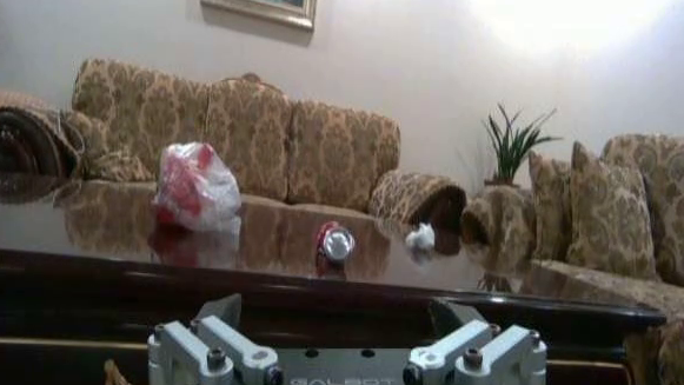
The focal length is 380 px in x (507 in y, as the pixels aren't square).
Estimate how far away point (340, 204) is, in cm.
247.2
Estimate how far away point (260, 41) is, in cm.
272.6
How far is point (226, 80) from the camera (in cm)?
246.8
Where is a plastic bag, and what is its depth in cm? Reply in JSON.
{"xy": [198, 198], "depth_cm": 79.1}
